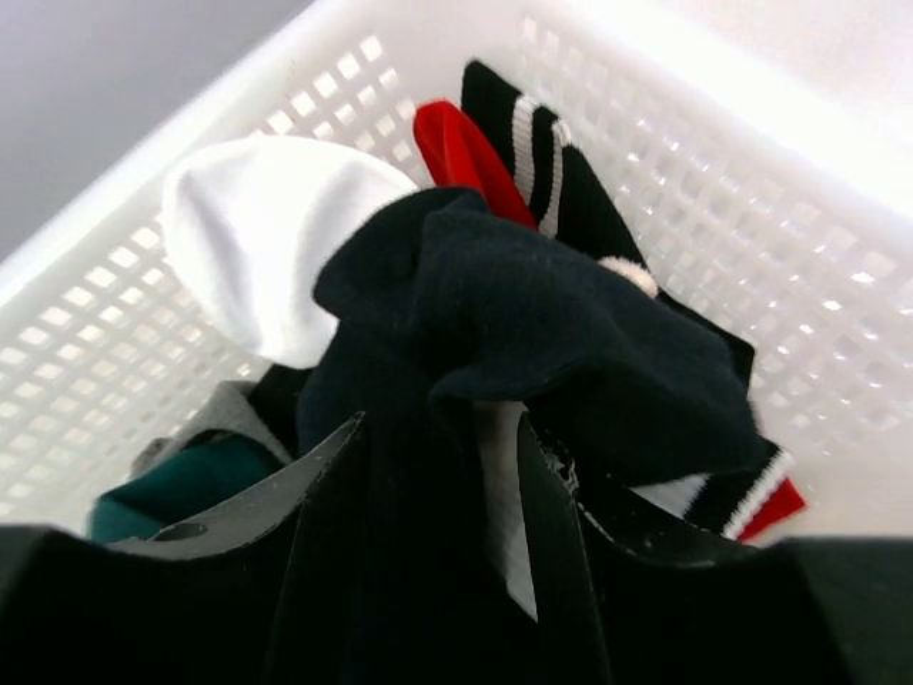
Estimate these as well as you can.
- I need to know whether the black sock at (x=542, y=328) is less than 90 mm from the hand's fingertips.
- yes
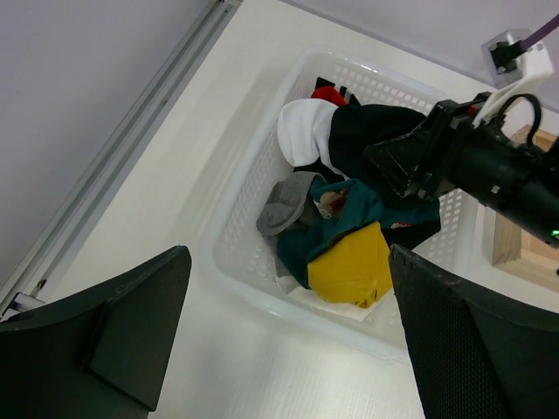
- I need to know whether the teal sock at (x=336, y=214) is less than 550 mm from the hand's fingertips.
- yes
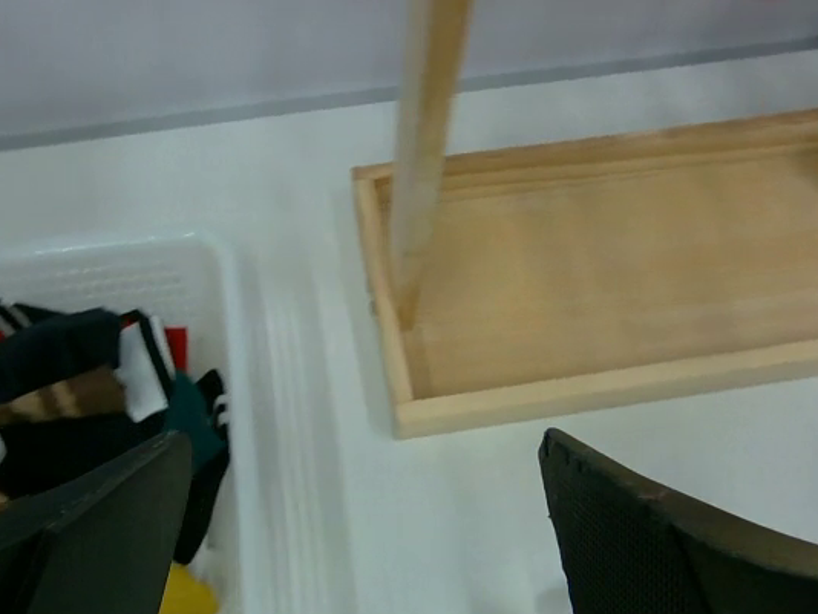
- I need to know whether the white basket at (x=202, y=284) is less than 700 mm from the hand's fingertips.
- yes
